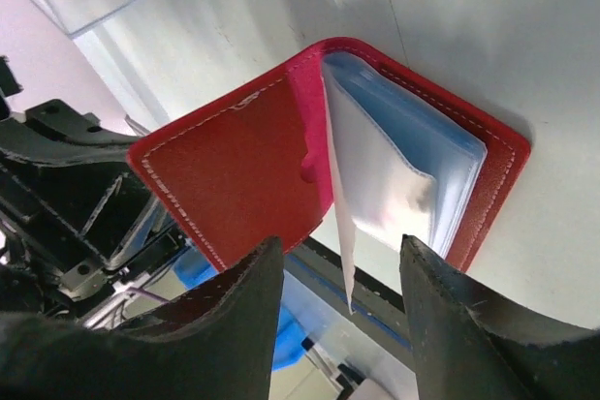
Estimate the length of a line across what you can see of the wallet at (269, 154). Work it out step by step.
True span ≈ 12.7 cm
Edges: (128, 155), (528, 153)
Span in pixels = sqrt((528 - 128)^2 + (155 - 153)^2) = 400 px
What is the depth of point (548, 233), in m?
0.142
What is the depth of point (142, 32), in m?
0.330
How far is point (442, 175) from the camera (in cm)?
14.1
